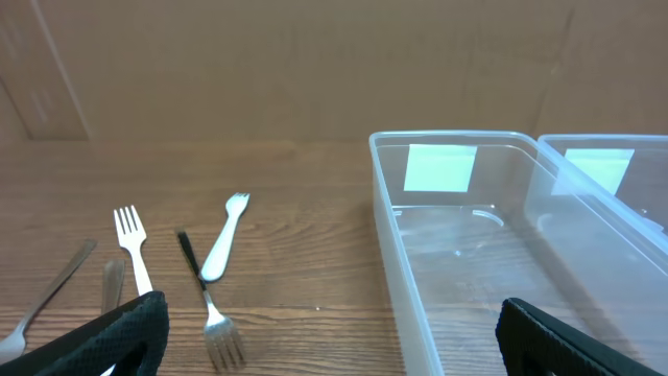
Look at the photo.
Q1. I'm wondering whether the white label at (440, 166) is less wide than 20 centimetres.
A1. Yes

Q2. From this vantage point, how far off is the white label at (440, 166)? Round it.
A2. It's roughly 41 centimetres from the lens.

